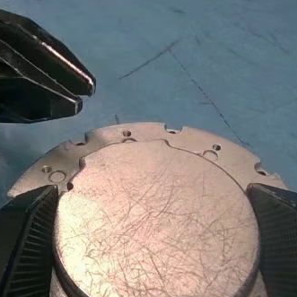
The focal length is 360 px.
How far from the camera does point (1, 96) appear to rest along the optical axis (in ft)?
0.339

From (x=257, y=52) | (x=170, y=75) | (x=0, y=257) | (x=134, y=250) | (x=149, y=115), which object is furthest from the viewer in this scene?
(x=257, y=52)

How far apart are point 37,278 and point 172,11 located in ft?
0.814

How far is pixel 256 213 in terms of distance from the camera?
4.00 inches

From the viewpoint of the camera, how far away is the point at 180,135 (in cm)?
12.7

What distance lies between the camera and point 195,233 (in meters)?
0.094

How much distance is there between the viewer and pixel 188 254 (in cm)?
8.9

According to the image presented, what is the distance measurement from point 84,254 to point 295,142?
146 millimetres

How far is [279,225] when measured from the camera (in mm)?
89

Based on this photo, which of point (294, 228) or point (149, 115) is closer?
point (294, 228)

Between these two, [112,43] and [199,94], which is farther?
[112,43]

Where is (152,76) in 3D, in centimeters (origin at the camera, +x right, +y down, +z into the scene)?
(0.2, -4.4, 21.9)

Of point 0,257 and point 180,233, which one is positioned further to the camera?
point 180,233

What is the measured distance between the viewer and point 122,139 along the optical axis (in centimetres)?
12.3

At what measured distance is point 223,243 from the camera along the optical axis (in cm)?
9.2

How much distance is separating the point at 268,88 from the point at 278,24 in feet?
0.278

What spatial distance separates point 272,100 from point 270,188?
128 mm

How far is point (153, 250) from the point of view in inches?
3.50

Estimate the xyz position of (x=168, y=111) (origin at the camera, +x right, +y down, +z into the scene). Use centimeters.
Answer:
(1.0, -2.0, 19.9)

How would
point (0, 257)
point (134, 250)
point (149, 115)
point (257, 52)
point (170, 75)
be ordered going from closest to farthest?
point (0, 257) < point (134, 250) < point (149, 115) < point (170, 75) < point (257, 52)

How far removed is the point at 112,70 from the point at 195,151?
0.115 m

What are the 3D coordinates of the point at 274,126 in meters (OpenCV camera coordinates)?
(0.068, -0.012, 0.201)
